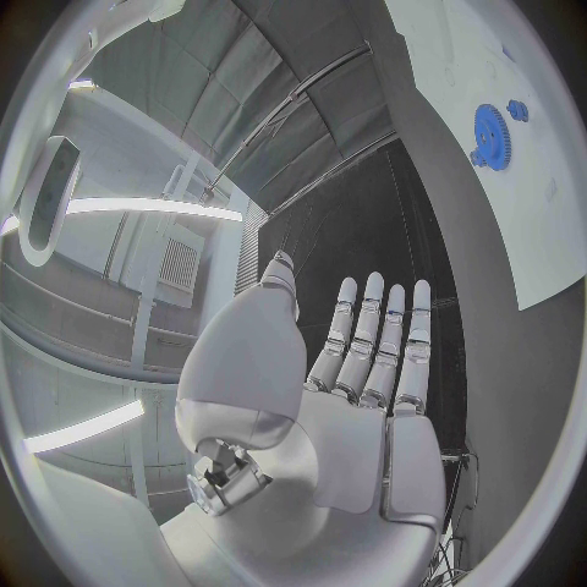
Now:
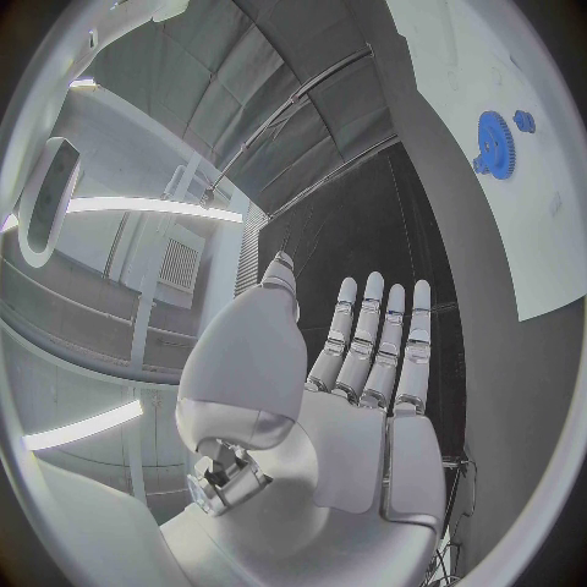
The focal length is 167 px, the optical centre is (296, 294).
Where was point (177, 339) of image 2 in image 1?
[178, 339]
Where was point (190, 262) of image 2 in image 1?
[189, 261]
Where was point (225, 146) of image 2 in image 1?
[224, 144]
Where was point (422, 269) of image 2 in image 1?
[422, 266]
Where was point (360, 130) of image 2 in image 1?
[358, 127]
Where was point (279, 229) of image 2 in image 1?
[279, 227]
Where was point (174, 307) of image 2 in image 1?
[174, 307]
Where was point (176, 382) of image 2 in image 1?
[177, 381]
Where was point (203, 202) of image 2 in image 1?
[202, 201]
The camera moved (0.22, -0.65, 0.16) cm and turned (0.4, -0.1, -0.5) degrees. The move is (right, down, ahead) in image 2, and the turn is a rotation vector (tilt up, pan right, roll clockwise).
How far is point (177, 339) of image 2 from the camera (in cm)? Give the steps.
In image 1: (178, 339)
Lens distortion: too large to triangulate
Estimated depth ≈ 164.8 cm
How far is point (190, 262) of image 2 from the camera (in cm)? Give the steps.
In image 1: (189, 261)
Lens distortion: too large to triangulate
Estimated depth ≈ 185.5 cm
